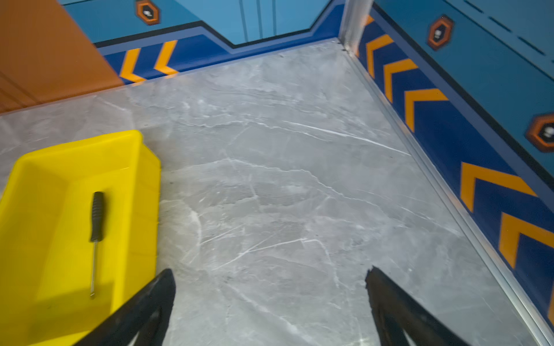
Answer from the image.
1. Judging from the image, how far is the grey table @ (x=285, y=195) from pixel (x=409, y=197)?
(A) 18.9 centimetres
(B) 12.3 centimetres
A
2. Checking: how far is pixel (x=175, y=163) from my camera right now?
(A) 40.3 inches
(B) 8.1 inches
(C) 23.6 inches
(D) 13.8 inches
D
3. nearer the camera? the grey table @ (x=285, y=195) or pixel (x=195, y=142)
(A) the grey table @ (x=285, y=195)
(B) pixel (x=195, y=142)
A
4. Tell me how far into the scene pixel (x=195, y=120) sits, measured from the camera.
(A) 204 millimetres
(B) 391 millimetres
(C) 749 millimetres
B
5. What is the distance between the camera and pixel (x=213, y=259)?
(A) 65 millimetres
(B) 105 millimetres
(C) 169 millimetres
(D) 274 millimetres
D
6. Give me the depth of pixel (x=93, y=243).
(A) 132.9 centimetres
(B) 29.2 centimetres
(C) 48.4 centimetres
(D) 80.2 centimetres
B
